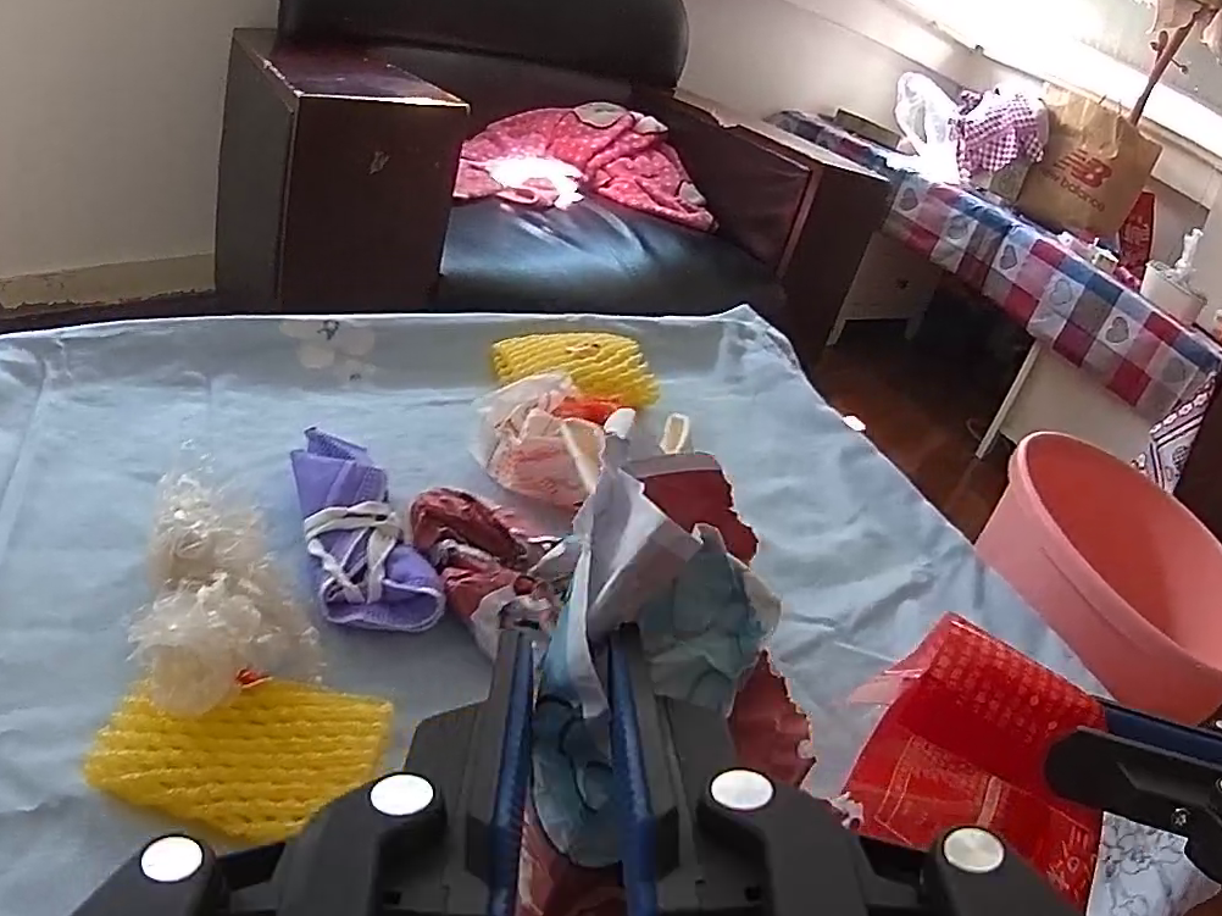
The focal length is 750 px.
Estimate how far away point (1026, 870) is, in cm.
5.9
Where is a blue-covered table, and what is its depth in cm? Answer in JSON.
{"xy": [6, 515], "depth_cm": 23.3}
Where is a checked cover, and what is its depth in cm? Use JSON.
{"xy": [1055, 271], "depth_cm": 130.6}
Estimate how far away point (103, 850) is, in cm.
15.5
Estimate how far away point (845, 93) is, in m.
1.878
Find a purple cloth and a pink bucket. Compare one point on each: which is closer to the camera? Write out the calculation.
Purple cloth: at (360, 551), depth ~ 24.9 cm
Pink bucket: at (1128, 576), depth ~ 44.2 cm
Depths: 24.9 < 44.2
Answer: purple cloth
